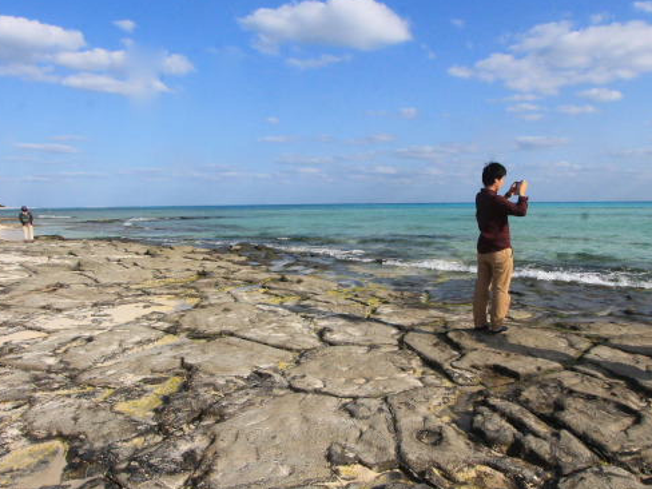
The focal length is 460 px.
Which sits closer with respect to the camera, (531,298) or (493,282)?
(493,282)

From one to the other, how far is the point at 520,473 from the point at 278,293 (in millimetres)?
5278

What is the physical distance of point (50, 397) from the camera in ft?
10.5

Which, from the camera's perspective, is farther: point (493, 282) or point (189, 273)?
point (189, 273)

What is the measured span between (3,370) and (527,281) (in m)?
8.73

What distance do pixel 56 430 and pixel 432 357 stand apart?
291 cm

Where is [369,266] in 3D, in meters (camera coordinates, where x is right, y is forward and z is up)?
(1.12, 11.75, -0.59)

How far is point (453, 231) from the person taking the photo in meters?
26.2

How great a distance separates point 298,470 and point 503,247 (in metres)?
3.18

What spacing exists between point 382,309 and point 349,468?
154 inches

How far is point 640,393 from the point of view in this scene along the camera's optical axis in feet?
11.0

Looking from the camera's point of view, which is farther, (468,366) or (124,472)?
(468,366)

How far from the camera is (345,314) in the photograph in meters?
5.85

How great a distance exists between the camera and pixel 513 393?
10.9ft

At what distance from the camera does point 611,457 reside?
97.3 inches

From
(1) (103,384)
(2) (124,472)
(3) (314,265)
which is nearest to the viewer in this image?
(2) (124,472)

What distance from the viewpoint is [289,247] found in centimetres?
1757

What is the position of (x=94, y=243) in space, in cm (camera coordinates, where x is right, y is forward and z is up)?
(-780, 1581, -1)

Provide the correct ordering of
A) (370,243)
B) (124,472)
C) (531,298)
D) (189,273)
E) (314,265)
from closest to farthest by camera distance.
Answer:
(124,472)
(531,298)
(189,273)
(314,265)
(370,243)

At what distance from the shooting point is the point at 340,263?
40.5 feet

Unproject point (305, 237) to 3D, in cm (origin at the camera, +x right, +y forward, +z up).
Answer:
(-102, 2331, 32)

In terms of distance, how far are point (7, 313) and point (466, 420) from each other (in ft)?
17.4

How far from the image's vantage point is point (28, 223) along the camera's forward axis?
17480mm
